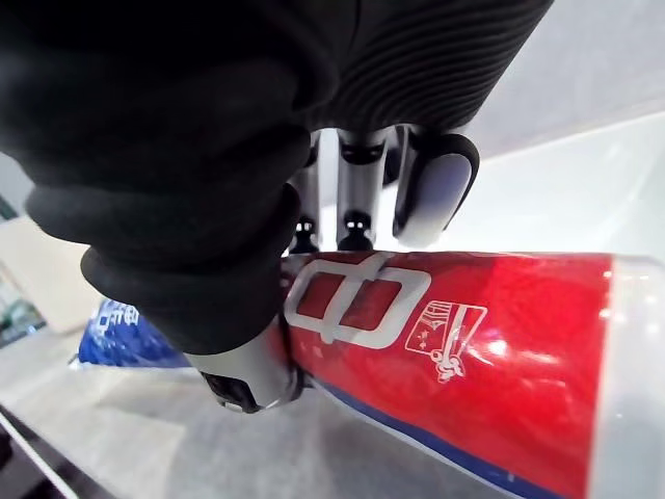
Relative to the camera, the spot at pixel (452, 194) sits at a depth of 97mm.
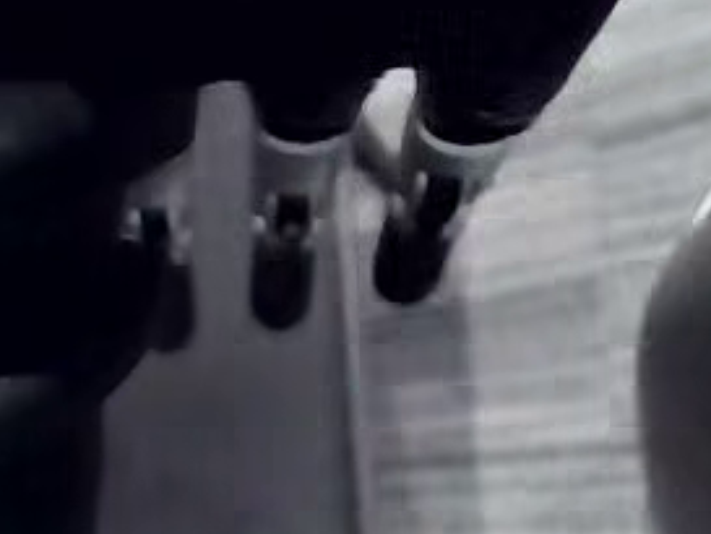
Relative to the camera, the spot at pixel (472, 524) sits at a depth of 606mm.
